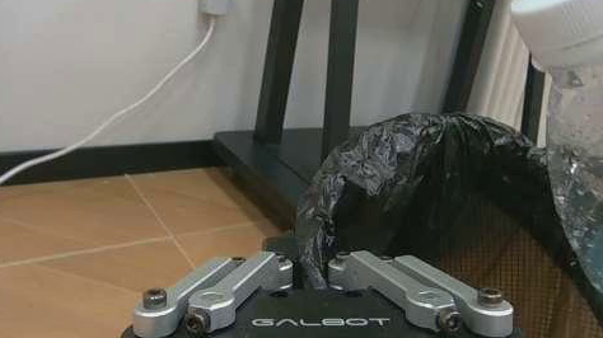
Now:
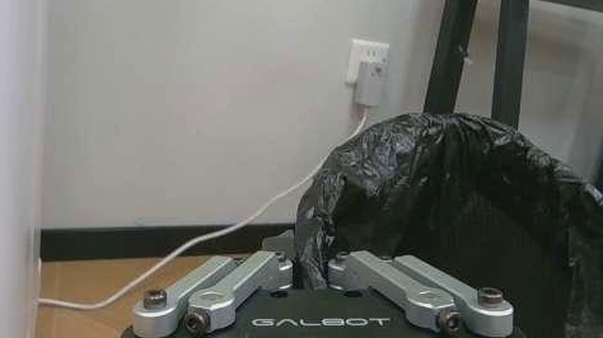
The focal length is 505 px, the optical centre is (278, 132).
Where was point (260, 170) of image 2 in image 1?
[97, 88]
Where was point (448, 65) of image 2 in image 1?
out of view
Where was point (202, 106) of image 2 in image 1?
[19, 13]
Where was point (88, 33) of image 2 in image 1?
out of view
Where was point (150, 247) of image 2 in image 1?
out of view
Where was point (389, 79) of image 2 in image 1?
out of view
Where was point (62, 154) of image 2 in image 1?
out of view
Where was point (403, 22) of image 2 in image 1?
out of view
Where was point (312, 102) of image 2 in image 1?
[152, 11]
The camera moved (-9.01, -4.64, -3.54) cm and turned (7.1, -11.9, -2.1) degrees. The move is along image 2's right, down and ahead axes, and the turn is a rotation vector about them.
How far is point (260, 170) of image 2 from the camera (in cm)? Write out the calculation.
In image 1: (97, 88)
Lens distortion: small
With the camera's turn undone = (97, 88) rotated by (-7.1, 11.9, 2.1) degrees = (210, 147)
Parallax in x = 210 - 260 = -50 px
Pixels from centre = 210 - 278 = -68 px
Depth = (focal length * move right - pixels from centre * move ahead) / parallax = (505 * (-9.01) - (-68) * (-3.54)) / (-50) = (-4550.05 - 240.72) / (-50) = -4790.77 / (-50) = 95.8 cm
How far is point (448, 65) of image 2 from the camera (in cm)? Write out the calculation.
In image 1: out of view, so can't triangulate
Depth: about 88.3 cm
